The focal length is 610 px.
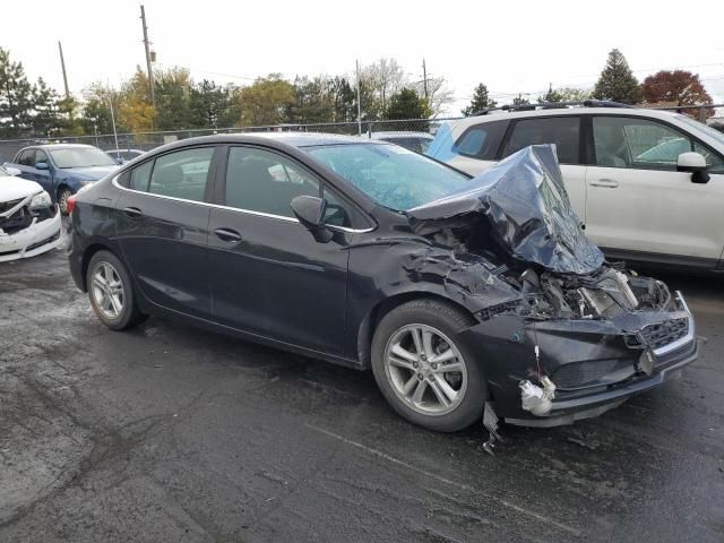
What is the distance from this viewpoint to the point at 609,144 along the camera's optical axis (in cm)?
612

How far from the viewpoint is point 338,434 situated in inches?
132

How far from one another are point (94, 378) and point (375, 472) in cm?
229

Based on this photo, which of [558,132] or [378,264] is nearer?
[378,264]

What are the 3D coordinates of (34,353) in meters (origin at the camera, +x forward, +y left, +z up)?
(4.74, 2.55, -0.64)

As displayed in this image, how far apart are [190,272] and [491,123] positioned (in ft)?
13.1

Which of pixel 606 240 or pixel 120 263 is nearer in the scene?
pixel 120 263

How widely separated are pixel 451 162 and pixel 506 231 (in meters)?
3.78

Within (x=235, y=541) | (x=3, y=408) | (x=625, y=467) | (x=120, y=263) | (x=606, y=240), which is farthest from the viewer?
(x=606, y=240)

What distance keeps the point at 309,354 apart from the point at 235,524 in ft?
4.39

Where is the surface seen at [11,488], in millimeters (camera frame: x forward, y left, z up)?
(2941, 1694, -1048)

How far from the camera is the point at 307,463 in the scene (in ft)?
10.1

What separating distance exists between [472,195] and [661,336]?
124 cm

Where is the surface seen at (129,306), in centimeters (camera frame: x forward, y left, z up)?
(491, 188, -28)

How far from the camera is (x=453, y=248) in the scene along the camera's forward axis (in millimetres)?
3260

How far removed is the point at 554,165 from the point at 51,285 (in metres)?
5.69

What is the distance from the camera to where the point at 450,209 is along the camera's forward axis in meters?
3.24

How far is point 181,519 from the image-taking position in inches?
105

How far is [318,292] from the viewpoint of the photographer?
12.0 ft

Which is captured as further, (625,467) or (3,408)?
(3,408)

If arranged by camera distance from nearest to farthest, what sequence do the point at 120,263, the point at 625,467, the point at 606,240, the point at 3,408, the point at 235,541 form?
the point at 235,541 → the point at 625,467 → the point at 3,408 → the point at 120,263 → the point at 606,240

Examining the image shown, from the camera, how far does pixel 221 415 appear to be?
11.9 ft

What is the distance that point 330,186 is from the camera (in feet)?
12.1
